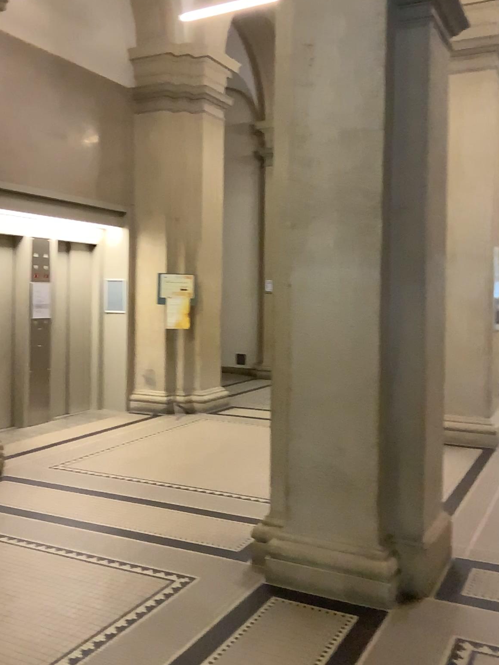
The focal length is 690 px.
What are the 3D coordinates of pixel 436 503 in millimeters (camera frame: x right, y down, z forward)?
(1019, 932, 3823)

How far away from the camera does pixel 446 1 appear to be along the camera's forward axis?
357 cm

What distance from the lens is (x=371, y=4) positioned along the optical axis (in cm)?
349

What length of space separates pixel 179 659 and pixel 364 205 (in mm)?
2304

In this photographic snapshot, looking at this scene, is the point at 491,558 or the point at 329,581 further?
the point at 491,558

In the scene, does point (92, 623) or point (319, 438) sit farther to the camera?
point (319, 438)

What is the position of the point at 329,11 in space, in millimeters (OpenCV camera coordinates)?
(425, -1711, 3594)

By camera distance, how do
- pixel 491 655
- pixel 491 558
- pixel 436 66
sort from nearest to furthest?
pixel 491 655, pixel 436 66, pixel 491 558

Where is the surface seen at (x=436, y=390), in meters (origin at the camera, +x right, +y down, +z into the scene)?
(1.00, 0.31, 3.70)

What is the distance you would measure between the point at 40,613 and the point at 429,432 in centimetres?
215

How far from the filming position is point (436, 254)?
364 cm

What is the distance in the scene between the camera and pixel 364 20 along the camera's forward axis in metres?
3.51

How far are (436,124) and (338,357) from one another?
1346mm

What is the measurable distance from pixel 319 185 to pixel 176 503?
2578 millimetres

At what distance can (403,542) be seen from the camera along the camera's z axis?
3.70m

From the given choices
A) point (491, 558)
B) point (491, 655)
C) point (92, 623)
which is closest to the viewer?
point (491, 655)

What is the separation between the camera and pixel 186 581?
3.79 metres

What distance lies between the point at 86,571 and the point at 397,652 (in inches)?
68.7

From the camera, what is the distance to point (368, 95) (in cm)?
352

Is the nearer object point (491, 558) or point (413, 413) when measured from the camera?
point (413, 413)

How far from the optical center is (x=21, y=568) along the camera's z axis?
3.93 meters

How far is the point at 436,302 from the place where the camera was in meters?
3.65

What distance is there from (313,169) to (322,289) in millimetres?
651
